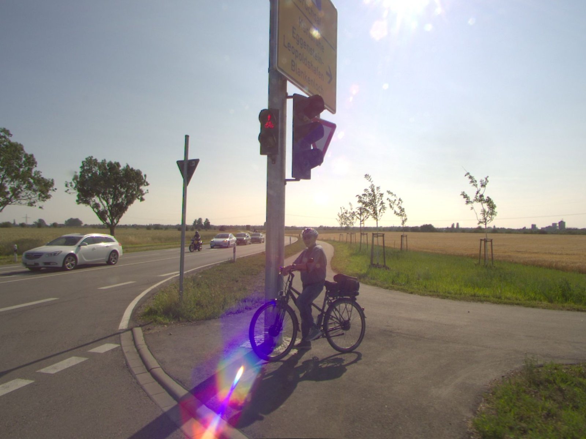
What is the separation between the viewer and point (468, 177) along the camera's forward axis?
22677 mm

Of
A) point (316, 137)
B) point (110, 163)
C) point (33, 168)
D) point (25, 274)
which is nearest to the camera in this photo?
point (316, 137)

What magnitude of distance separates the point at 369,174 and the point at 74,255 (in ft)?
48.0

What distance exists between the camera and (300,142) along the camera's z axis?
16.5ft

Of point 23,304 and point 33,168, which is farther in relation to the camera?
point 33,168

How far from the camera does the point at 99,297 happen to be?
8.43 m

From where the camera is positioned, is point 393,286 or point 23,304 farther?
point 393,286

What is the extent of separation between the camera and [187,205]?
724 centimetres

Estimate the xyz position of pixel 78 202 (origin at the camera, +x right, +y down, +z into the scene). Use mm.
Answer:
(-24215, -1839, 40728)

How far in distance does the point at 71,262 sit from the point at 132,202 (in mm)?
28721

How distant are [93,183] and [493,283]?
39878mm

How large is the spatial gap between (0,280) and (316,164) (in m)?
12.3

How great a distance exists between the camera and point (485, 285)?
12.0 metres

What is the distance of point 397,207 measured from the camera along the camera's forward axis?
124 feet

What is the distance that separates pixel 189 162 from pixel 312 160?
3.01 metres

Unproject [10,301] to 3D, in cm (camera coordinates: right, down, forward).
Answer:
(-634, 178, 805)

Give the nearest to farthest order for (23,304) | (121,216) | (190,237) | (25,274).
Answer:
(23,304) < (25,274) < (121,216) < (190,237)

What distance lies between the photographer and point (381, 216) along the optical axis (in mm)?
19551

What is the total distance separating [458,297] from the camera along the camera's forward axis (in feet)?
33.9

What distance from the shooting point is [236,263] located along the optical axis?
17.6 metres

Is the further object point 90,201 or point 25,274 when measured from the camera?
point 90,201

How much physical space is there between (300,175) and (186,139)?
3146 millimetres

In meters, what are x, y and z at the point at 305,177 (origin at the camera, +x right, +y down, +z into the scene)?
(0.18, -0.58, 5.17)
